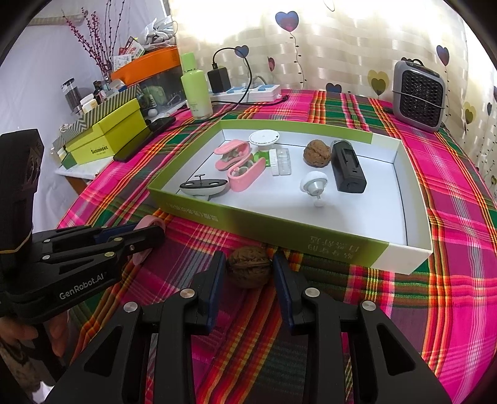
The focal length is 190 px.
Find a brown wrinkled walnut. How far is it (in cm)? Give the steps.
Pixel: (249, 264)
Endpoints: (249, 245), (249, 288)
Size in pixels = 288 - 245 = 43 px
True size ≈ 2.8 cm
Distance from the camera = focal length · true size / size in pixels = 190 · 2.8 / 43 = 12.4 cm
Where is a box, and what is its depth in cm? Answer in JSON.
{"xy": [380, 227], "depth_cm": 13.2}
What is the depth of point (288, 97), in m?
0.387
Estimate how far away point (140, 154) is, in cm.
31.2
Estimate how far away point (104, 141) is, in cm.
34.0
